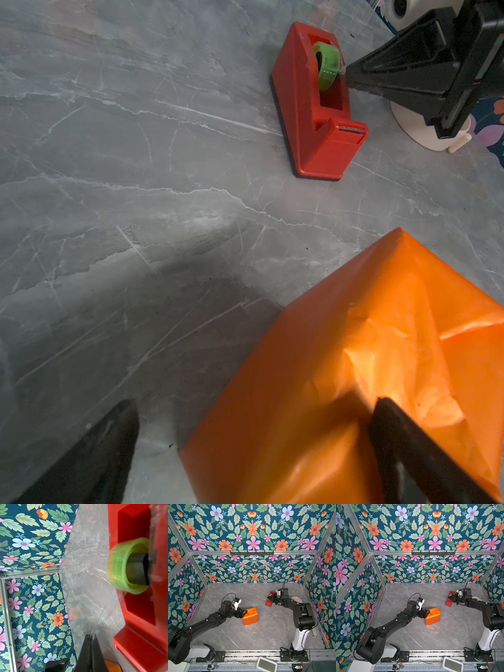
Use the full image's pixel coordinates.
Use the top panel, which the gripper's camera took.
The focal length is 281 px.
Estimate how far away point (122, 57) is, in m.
0.293
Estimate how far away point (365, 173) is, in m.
0.362
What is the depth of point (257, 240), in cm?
26.4
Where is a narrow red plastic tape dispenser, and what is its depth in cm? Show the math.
Location: (319, 126)
Opposite edges: (279, 110), (348, 93)
Size in the image = sqrt((348 - 279)**2 + (110 - 93)**2) = 71 px
True size ~ 7.9 cm
Distance = focal length * true size / size in the image = 281 * 7.9 / 71 = 31.3 cm
